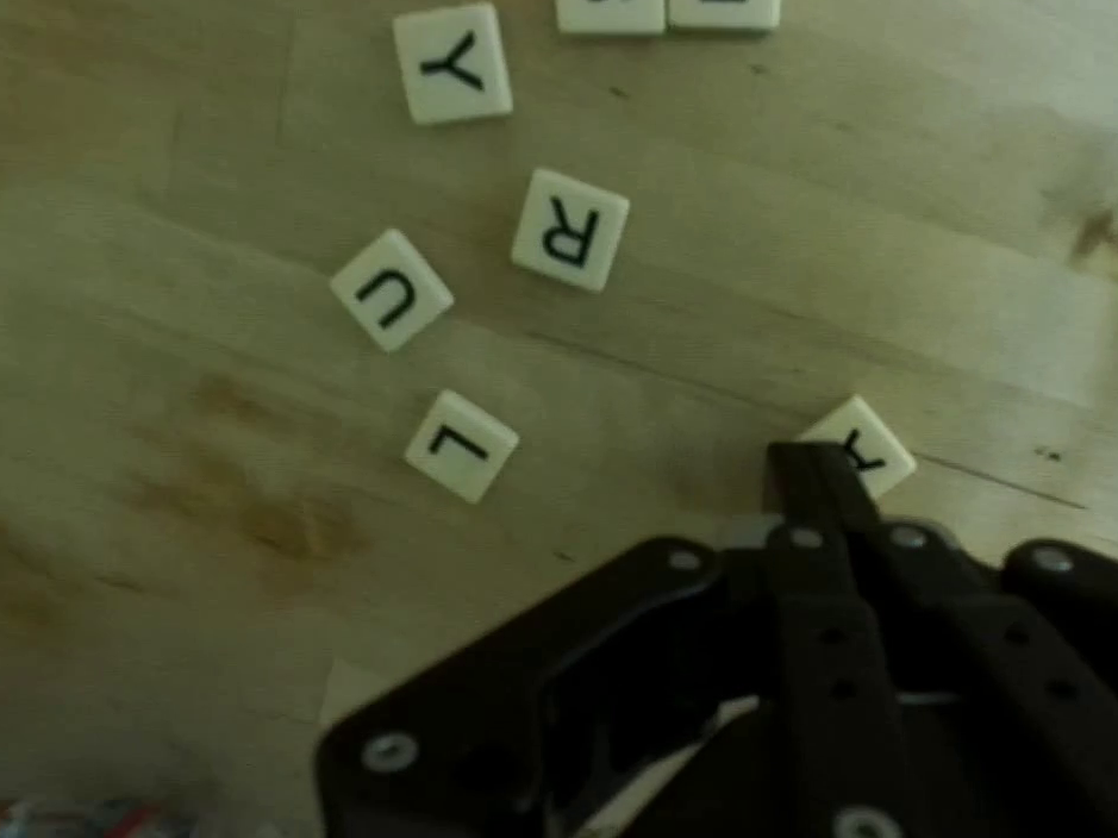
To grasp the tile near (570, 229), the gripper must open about 0.7 inches.
